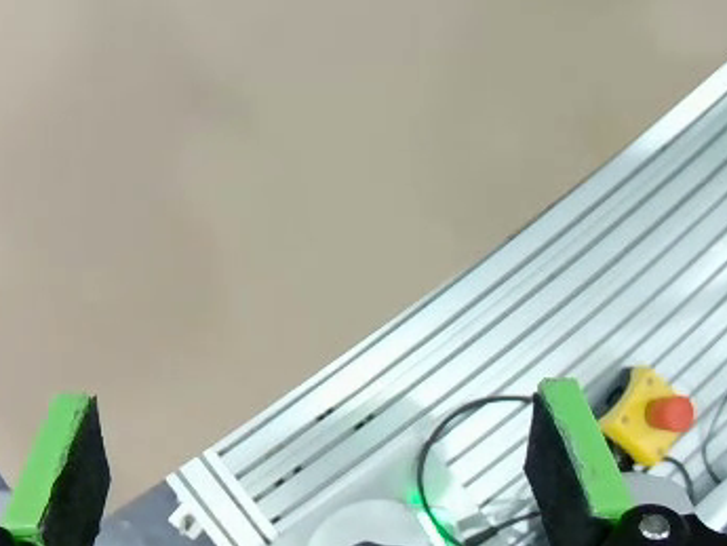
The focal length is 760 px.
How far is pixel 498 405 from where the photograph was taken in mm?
781

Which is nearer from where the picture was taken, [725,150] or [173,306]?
[173,306]

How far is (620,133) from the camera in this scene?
0.653m

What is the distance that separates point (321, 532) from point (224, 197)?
1.169ft

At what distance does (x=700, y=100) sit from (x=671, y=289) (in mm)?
219

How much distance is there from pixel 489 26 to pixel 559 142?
11.9 cm

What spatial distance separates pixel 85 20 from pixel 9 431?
36.4 centimetres

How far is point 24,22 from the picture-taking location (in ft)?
1.979

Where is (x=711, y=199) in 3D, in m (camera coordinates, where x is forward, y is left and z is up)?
(0.808, -0.396, 0.077)

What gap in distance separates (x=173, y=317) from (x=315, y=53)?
251 millimetres

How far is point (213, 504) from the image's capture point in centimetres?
75.6

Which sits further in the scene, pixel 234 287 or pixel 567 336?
pixel 567 336

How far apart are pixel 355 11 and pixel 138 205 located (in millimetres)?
249

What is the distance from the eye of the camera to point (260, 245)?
0.623m

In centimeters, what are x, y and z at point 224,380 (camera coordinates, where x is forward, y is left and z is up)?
(62.0, 11.3, -9.0)

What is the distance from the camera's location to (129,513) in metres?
1.461

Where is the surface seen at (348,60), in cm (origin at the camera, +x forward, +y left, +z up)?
(63.1, 1.2, 18.0)

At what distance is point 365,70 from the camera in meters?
0.632

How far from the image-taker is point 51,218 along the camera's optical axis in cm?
60.7

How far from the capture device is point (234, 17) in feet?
2.039
